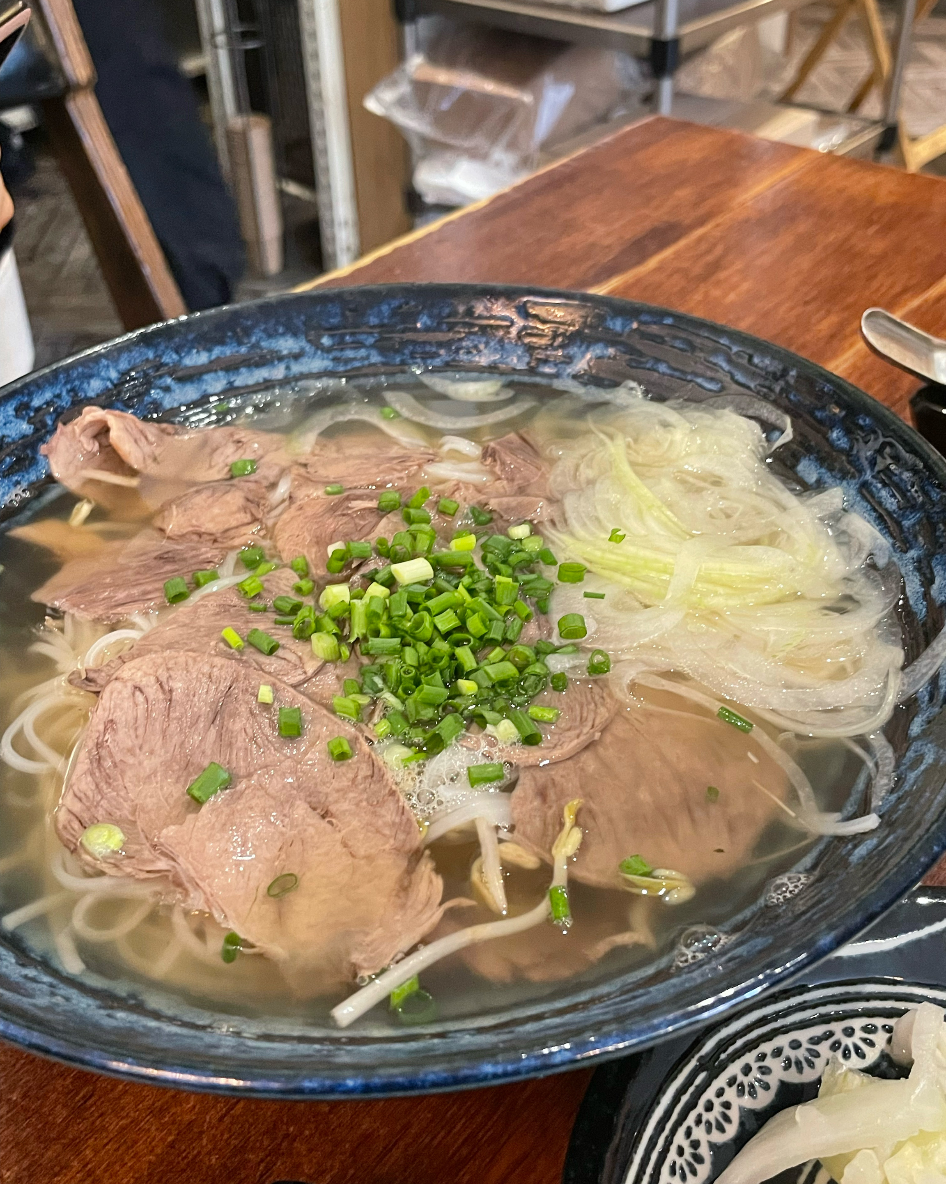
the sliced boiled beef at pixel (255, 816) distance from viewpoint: 32 centimeters
